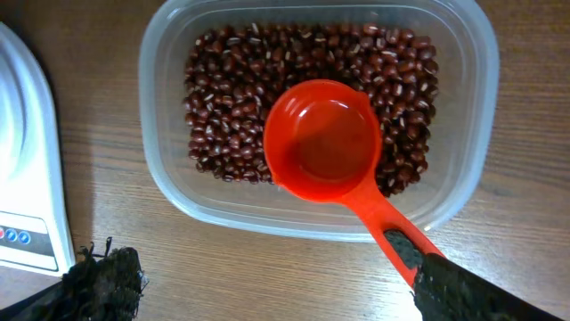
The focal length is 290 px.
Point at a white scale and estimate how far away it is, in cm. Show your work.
Location: (36, 248)
Edges: (37, 63), (37, 271)
Apparent size = 271 - 63 = 208 px
True size ≈ 18.4 cm
Distance = focal length * true size / apparent size = 290 * 18.4 / 208 = 25.7 cm
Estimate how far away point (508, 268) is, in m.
0.20
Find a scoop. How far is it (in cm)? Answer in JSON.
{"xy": [321, 137], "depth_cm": 15.5}
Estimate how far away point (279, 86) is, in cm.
15.8
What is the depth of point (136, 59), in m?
0.22
